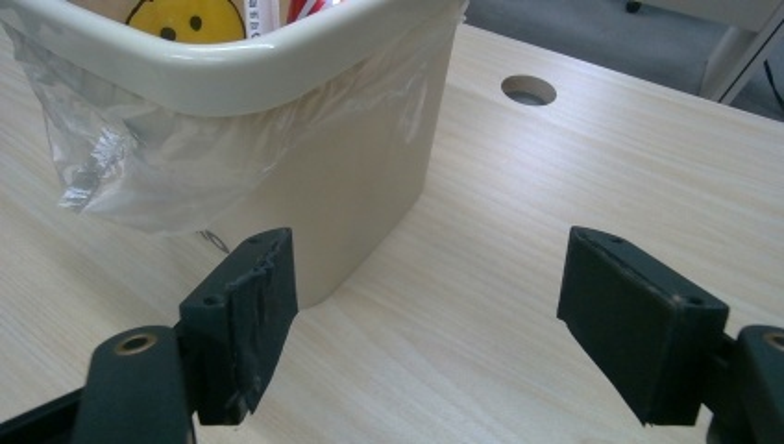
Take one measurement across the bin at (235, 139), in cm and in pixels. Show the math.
Real size ≈ 18.1 cm
Edges: (52, 153), (428, 153)
Size in the image = 428 − 52 = 376 px
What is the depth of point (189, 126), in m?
0.116
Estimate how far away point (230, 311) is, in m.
0.066
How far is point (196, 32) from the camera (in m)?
0.238
